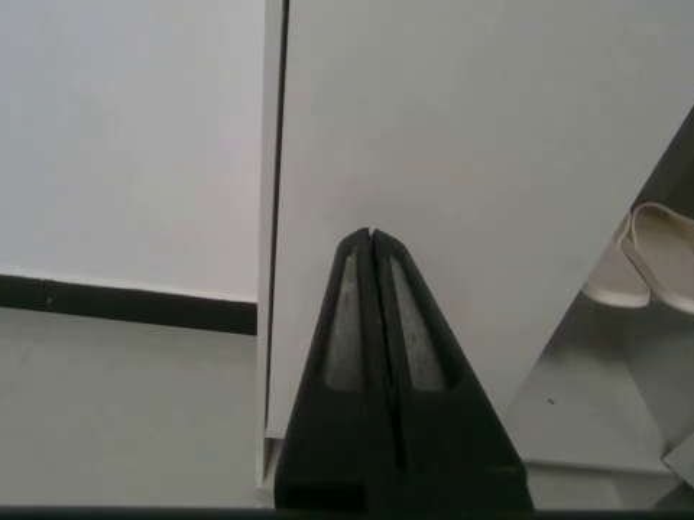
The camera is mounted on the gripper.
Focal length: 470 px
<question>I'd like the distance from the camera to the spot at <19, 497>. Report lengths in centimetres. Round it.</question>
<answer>Roughly 51 cm from the viewpoint.</answer>
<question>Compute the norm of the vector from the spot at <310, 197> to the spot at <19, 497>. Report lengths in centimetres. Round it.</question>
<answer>52 cm or so.</answer>
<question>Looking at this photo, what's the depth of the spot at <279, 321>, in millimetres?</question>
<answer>The depth is 353 mm.</answer>
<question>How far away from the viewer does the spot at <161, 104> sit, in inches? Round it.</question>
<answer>21 in.</answer>
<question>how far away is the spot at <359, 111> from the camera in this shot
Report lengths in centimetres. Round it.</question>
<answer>That's 25 cm.</answer>
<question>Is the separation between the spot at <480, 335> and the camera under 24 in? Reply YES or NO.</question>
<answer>YES.</answer>
